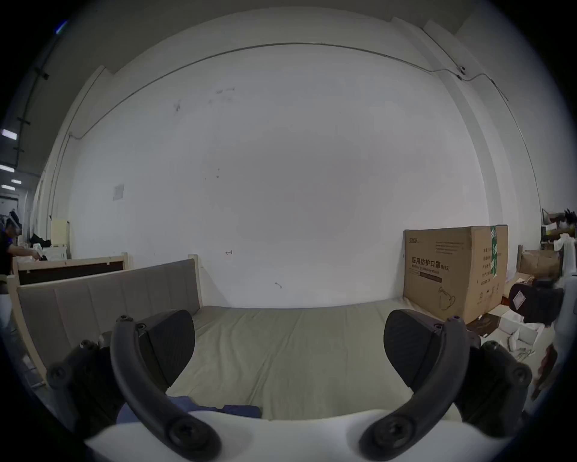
depth to the spot at pixel (379, 271): 1.07 meters.
depth to the spot at pixel (272, 231): 1.10 meters.
depth to the spot at pixel (152, 178): 1.14 meters.
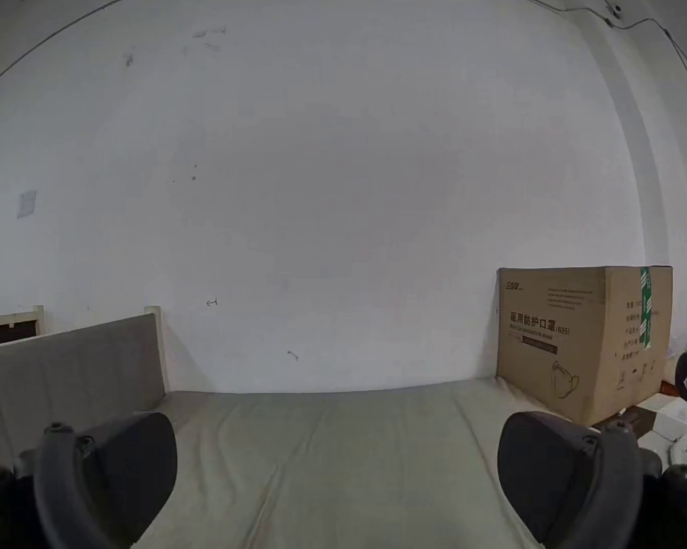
depth to the spot at pixel (187, 391): 1.08 meters.
depth to the spot at pixel (322, 387): 1.14 meters.
depth to the spot at pixel (240, 528): 0.38 meters.
